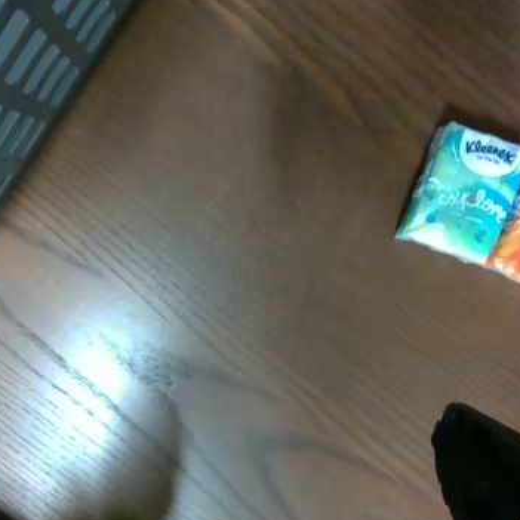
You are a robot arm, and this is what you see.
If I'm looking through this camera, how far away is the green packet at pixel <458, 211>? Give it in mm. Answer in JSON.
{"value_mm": 284}
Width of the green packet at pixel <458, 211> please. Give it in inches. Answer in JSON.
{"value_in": 2}
